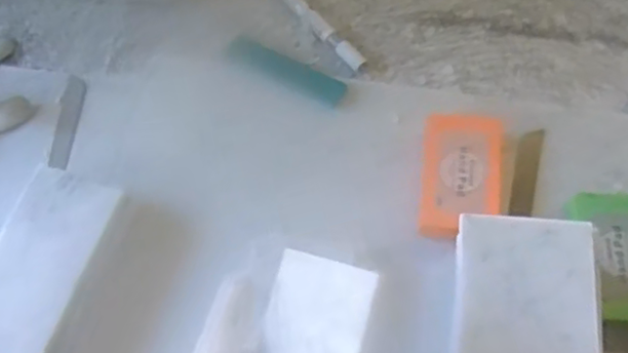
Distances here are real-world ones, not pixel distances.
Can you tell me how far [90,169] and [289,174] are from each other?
0.170m

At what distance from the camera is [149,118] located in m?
0.589

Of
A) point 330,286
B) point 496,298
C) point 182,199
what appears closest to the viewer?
point 330,286

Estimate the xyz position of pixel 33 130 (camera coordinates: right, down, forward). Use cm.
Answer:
(-24.7, -4.1, 59.8)

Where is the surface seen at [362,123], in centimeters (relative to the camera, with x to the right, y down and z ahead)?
(4.0, -4.4, 55.3)

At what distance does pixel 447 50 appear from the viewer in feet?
1.981

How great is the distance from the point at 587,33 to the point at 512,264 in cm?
29.3

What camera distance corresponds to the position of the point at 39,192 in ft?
1.720

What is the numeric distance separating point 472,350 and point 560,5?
35.8 cm

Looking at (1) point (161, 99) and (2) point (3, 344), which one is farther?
(1) point (161, 99)

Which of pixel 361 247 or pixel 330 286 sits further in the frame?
pixel 361 247

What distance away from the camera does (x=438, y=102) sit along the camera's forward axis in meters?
0.574

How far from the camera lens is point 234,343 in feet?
1.155

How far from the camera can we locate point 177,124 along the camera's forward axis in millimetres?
582

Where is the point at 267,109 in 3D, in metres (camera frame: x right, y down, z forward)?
(-0.039, -0.057, 0.569)

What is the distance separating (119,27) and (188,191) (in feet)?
0.651

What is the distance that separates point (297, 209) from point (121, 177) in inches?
6.01

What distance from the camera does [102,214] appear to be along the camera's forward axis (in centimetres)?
52.3

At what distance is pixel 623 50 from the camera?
0.585 metres

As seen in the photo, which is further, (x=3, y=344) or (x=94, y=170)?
(x=94, y=170)

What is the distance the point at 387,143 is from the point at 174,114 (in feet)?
0.612

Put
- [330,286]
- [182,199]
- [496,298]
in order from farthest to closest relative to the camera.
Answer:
[182,199]
[496,298]
[330,286]

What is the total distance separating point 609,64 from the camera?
577 millimetres
